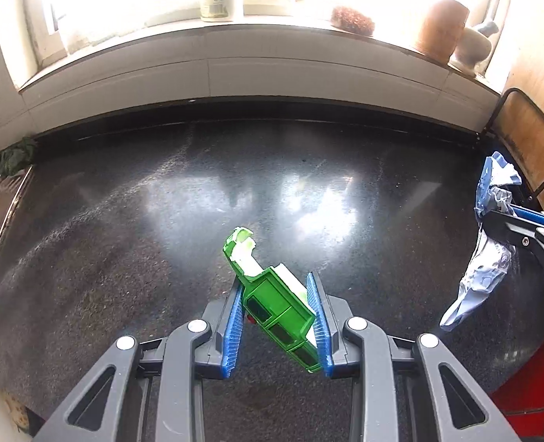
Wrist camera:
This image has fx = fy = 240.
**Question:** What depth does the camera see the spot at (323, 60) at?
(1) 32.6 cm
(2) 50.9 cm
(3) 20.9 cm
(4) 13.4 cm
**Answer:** (1)

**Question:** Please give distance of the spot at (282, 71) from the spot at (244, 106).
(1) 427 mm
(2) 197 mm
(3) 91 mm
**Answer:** (3)

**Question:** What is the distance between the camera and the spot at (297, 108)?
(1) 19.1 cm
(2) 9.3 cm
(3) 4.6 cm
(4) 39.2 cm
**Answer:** (4)

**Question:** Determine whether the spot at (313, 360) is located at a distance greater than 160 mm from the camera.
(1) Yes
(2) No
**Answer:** (2)

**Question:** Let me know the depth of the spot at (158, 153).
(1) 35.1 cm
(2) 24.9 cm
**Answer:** (1)

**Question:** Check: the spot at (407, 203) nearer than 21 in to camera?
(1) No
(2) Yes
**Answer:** (2)

